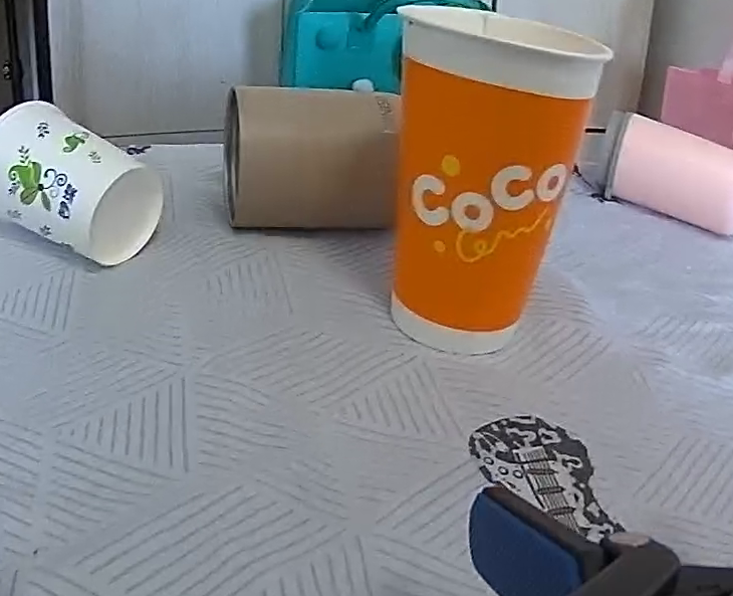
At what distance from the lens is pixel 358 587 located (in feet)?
0.672

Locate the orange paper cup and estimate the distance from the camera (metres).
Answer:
(490, 181), 0.280 metres

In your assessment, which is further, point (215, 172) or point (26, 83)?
point (26, 83)

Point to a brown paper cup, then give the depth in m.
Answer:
(304, 171), 0.374 m

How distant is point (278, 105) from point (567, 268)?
18.1cm

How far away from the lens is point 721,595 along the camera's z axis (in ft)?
0.295

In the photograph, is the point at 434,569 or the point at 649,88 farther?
the point at 649,88

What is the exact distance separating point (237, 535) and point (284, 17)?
972 mm

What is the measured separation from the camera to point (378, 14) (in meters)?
0.890

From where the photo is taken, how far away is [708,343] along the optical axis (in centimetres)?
36.3

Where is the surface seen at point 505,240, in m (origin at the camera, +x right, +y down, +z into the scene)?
(0.056, -0.023, 0.295)

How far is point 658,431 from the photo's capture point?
294mm

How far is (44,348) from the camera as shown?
289mm

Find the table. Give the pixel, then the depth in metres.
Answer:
(214,422), 0.263 metres

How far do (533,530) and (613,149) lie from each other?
43.1 centimetres

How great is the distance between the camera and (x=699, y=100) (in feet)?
3.537

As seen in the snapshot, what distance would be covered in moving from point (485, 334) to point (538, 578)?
20.9 cm

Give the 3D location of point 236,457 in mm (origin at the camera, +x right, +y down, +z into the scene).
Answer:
(-43, 54, 248)

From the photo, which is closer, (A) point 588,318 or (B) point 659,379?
(B) point 659,379

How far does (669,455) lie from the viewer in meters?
0.280
